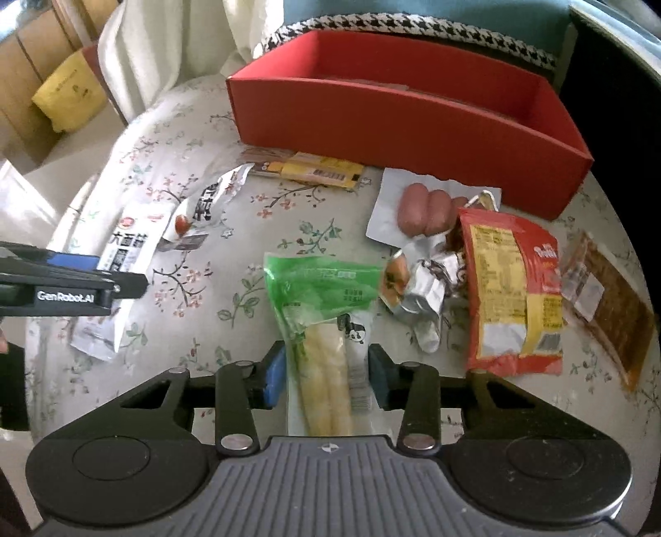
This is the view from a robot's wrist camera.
- camera to the yellow bar wrapper at pixel <318, 169> distance pls
In m, please.
- 0.225 m.
- Where along the depth axis is the point at <80, 294>, counting from the camera, in m?
- 0.117 m.
- What's the range from the camera to the red box at pixel <413, 120>, in m?
- 0.179 m.
